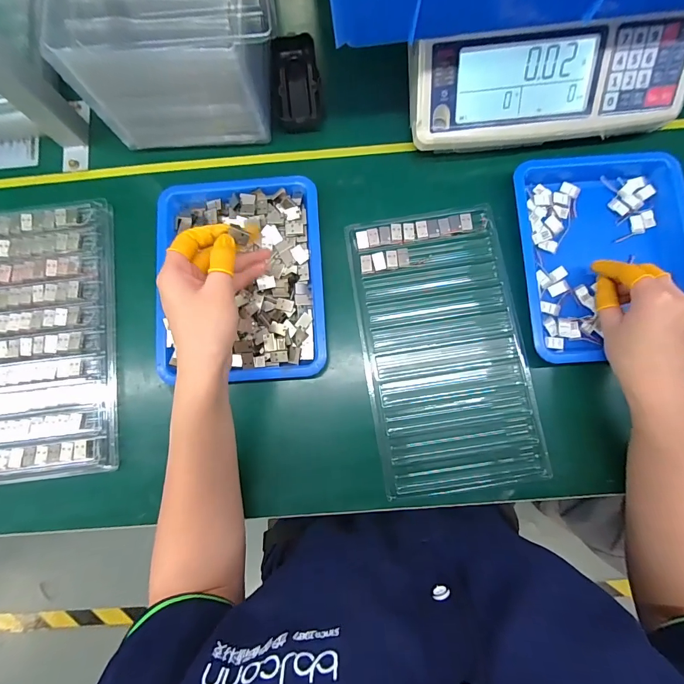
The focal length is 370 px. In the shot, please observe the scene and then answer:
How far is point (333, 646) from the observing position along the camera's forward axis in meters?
0.200

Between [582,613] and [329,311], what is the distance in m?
0.316

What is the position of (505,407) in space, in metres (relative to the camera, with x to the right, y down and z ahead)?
(0.167, 0.068, 0.377)

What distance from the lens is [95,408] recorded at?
14.91 inches

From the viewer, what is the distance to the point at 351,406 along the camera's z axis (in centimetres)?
39.1

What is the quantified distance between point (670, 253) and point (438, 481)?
0.339 m

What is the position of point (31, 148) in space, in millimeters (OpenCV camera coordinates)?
(-376, -234, 445)

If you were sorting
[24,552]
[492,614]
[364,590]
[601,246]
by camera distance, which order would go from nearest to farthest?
[492,614] → [364,590] → [601,246] → [24,552]

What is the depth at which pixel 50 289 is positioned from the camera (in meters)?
0.399

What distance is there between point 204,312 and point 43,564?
5.210 feet

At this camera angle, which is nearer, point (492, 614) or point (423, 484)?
point (492, 614)

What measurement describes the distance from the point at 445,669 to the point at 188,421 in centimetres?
21.9

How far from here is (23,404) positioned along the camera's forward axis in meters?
0.374

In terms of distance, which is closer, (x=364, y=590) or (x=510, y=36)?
(x=364, y=590)

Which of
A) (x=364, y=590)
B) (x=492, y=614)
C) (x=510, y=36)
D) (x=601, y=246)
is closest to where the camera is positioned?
(x=492, y=614)

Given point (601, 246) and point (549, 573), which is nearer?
point (549, 573)

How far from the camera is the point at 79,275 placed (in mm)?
404

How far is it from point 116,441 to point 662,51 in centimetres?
67.4

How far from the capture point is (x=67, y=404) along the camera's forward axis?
1.240 ft

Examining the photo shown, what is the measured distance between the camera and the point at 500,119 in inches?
15.35

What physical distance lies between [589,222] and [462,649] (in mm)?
416

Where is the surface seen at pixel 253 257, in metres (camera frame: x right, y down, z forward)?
(-0.080, -0.076, 0.330)

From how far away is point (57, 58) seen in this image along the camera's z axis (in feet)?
1.035
